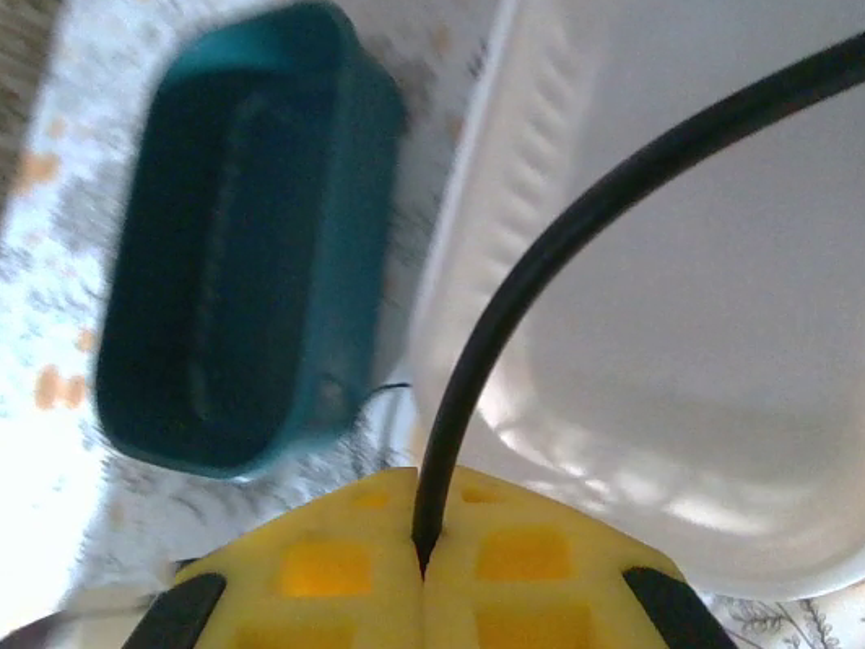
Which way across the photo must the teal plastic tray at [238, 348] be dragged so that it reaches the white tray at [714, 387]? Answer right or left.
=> right
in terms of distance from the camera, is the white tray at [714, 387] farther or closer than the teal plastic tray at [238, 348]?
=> closer
